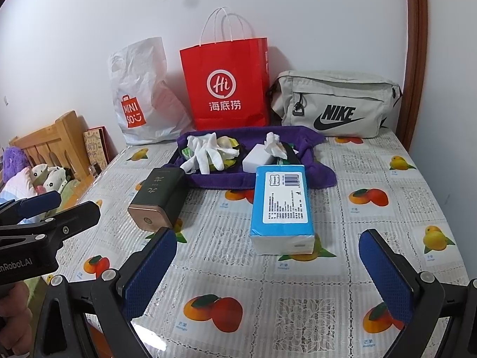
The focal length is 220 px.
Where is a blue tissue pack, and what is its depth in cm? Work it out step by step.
Pixel: (283, 206)
Edge pixels: (251, 211), (310, 209)
Size in pixels = sqrt((310 - 251)^2 + (211 - 209)^2) = 59 px
True size: about 8.8 cm
Depth = focal length * true size / size in pixels = 220 * 8.8 / 59 = 32.8 cm
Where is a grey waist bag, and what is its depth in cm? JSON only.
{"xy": [334, 104], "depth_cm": 54.2}
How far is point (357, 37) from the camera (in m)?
0.553
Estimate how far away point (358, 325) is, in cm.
20.9
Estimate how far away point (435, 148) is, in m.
0.523
